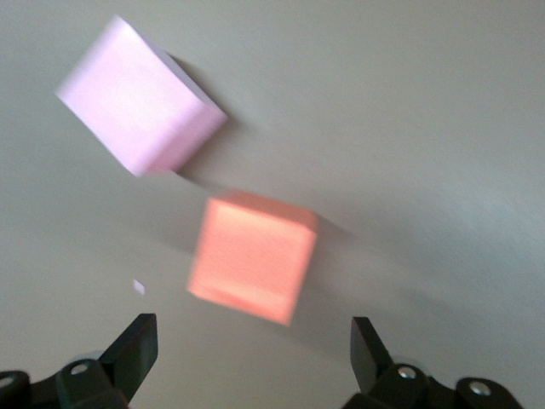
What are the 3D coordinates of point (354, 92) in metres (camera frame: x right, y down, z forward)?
(0.055, -0.080, 0.229)

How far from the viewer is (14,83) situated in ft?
0.82

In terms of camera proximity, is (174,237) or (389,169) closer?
(389,169)

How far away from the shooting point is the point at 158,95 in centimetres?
18.4

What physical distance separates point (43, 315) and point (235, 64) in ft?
0.85

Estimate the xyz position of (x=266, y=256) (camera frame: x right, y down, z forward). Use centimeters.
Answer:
(-0.5, 2.7, 18.8)

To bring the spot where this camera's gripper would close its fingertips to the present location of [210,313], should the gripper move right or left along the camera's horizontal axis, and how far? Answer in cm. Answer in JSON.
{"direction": "left", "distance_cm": 4.1}

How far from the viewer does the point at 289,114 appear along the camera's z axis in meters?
0.23

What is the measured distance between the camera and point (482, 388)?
9.4cm

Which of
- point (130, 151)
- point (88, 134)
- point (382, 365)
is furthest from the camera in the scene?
point (88, 134)

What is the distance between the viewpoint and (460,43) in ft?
0.72

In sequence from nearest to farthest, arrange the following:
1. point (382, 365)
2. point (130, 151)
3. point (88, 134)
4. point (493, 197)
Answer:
point (382, 365), point (130, 151), point (493, 197), point (88, 134)

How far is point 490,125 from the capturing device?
223 millimetres

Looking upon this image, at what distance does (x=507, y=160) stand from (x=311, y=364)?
20.7 cm

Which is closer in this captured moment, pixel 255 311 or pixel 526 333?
pixel 255 311

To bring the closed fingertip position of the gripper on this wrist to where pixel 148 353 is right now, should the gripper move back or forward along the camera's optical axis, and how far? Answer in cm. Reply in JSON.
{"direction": "back", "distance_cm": 2.3}

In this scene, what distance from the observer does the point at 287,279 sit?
0.621 ft

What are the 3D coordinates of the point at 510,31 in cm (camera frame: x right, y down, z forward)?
(15.4, -11.5, 21.4)

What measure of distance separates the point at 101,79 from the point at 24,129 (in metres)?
0.12

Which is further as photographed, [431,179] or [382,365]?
[431,179]

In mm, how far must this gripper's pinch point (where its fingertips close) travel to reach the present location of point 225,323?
106

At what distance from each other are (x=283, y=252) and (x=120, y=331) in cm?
17.5

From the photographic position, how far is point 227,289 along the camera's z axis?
0.19m

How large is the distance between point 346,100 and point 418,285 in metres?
0.14

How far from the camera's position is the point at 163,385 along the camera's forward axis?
275mm

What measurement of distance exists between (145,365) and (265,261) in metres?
0.08

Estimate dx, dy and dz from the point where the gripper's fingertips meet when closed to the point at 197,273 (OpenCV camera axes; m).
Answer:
(-0.036, -0.023, 0.031)
